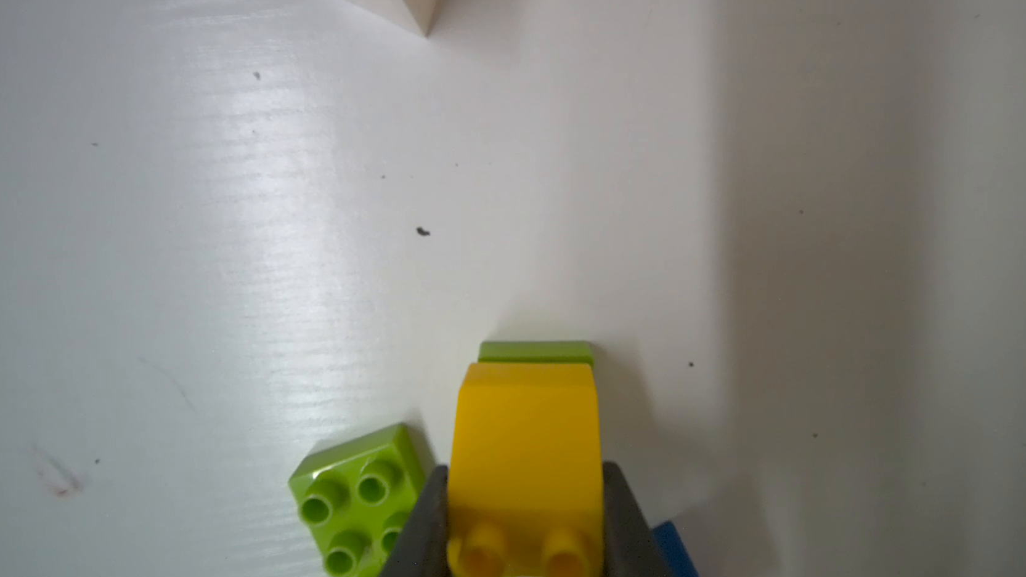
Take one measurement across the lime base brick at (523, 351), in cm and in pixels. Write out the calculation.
True span ≈ 3.1 cm
Edge pixels: (480, 350), (593, 354)
Span in the image = √((593 − 480)² + (354 − 350)²) = 113 px
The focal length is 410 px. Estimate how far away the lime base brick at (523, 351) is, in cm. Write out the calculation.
Depth = focal length × true span ÷ span in the image = 410 × 3.1 ÷ 113 = 11.2 cm
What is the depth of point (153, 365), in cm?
11.2
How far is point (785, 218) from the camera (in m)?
0.115
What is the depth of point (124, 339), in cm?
11.0
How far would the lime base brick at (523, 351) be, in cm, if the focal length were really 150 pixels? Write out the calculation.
Depth = focal length × true span ÷ span in the image = 150 × 3.1 ÷ 113 = 4.1 cm
